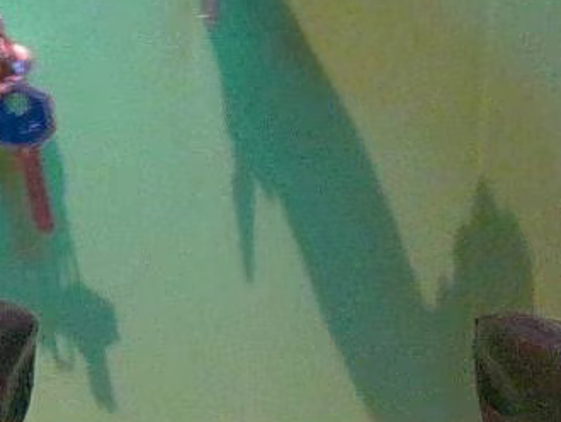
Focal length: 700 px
lens-to-surface at (529, 288) distance - 36.4 cm
the surface at (113, 80) distance from viewpoint - 24.2 cm
the surface at (310, 41) or the surface at (544, 347) farther away - the surface at (310, 41)
point-to-point distance the surface at (113, 80)–the surface at (544, 347) - 19.0 cm
depth reading for the surface at (147, 247) - 26.4 cm
the surface at (413, 177) camera range - 31.3 cm
